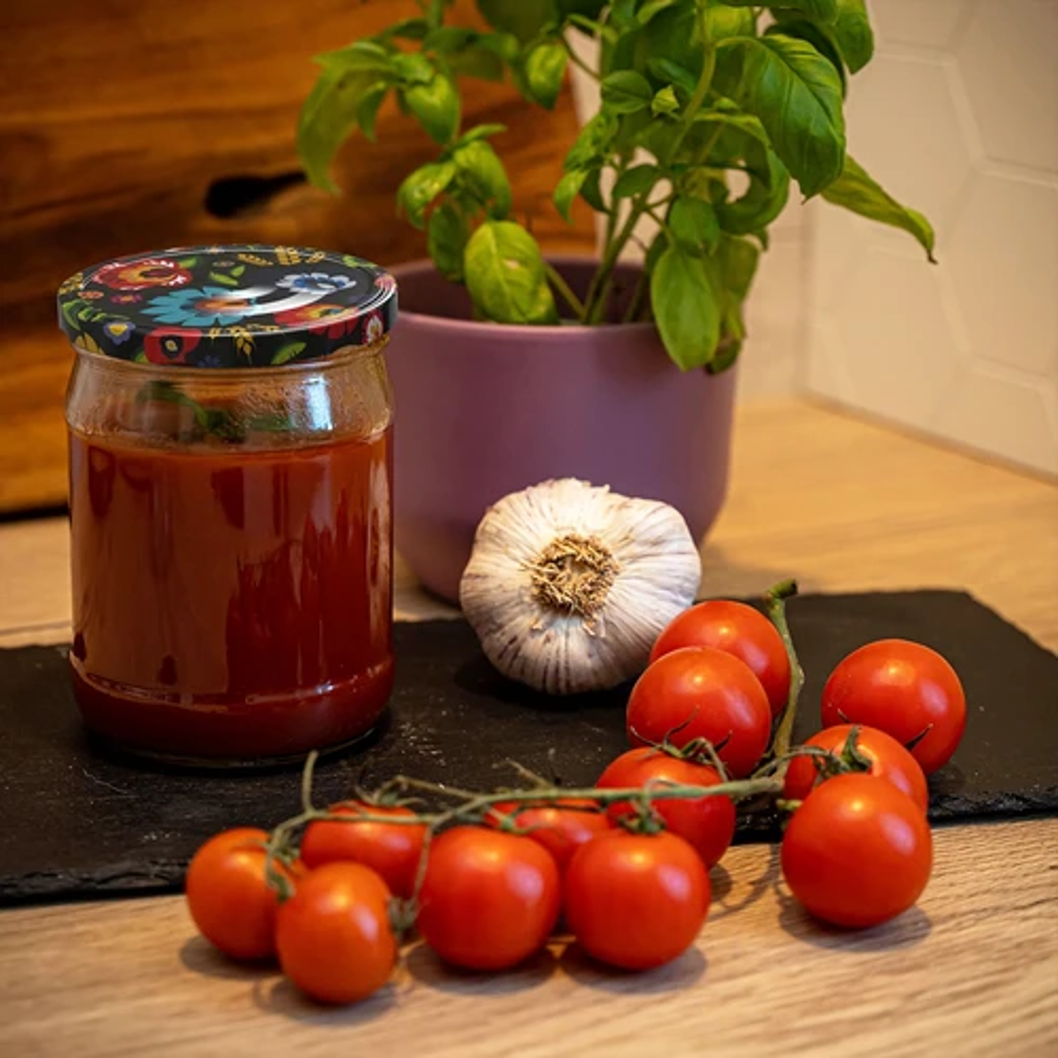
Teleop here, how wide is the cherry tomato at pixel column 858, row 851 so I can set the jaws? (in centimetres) Around 3.5 cm across.
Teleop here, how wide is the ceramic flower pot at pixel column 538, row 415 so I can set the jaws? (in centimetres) Around 10.5 cm across.
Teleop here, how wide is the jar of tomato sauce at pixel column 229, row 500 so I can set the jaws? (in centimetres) Around 8.2 cm across.
